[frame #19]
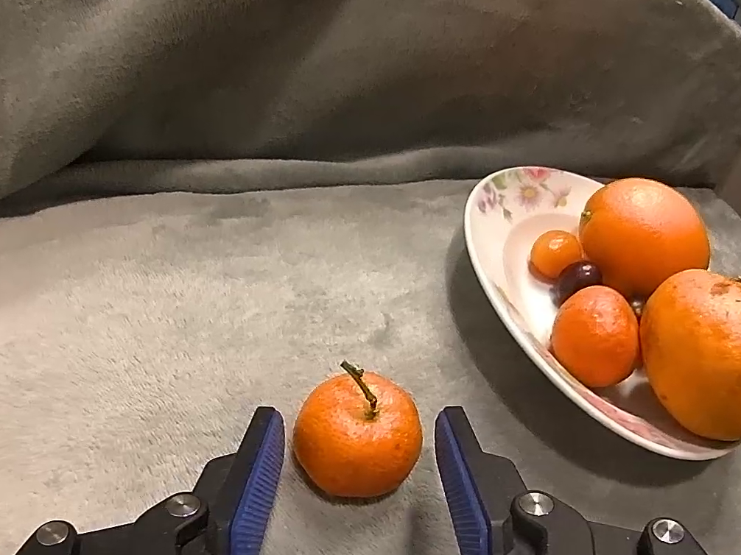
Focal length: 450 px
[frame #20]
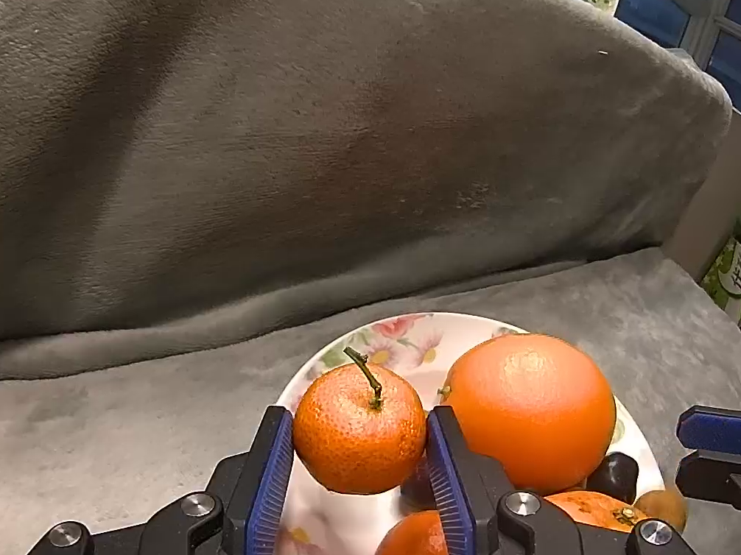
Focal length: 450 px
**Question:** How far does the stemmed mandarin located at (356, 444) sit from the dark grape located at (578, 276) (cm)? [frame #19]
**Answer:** 13.5 centimeters

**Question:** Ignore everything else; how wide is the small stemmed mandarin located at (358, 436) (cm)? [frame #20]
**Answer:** 3.6 centimeters

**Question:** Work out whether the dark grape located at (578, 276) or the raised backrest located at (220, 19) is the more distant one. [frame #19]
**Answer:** the dark grape

